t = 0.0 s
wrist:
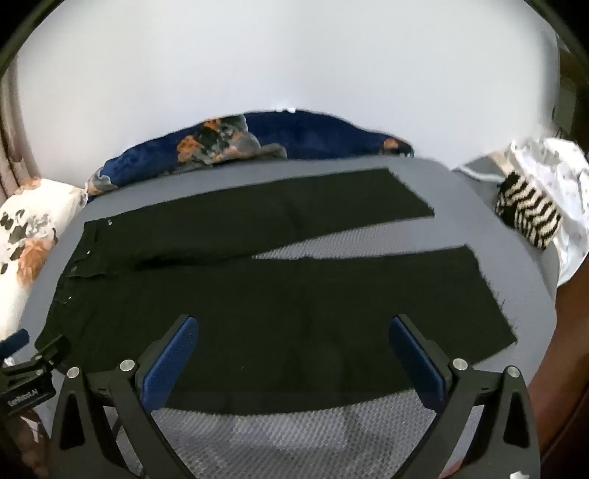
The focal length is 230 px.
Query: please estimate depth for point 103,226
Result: 0.385 m
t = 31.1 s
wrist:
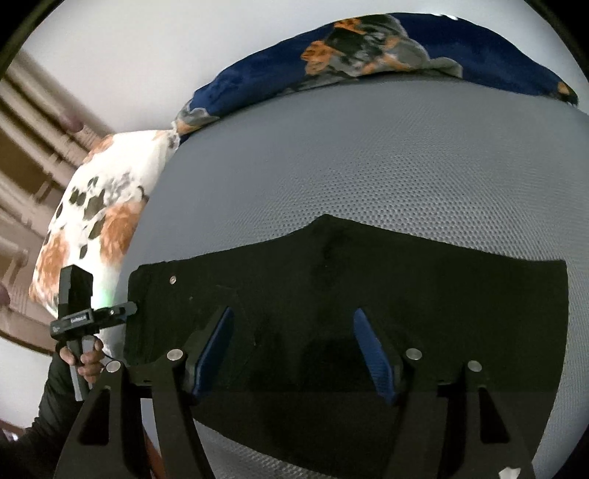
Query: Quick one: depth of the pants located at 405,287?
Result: 0.170 m
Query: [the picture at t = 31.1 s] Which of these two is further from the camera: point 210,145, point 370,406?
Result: point 210,145
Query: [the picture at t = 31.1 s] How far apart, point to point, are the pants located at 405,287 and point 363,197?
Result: 0.103 m
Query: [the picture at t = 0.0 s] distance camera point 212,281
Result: 0.286 m
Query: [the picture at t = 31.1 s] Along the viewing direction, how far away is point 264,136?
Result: 0.348 m
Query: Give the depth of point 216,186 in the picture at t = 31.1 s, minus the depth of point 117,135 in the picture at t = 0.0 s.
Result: -0.154 m
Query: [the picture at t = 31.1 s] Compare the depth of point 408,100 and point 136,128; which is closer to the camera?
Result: point 408,100
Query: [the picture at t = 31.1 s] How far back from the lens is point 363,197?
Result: 0.224 m
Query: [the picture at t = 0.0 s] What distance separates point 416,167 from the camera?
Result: 0.520 m
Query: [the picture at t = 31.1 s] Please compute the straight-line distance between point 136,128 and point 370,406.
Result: 0.986 m
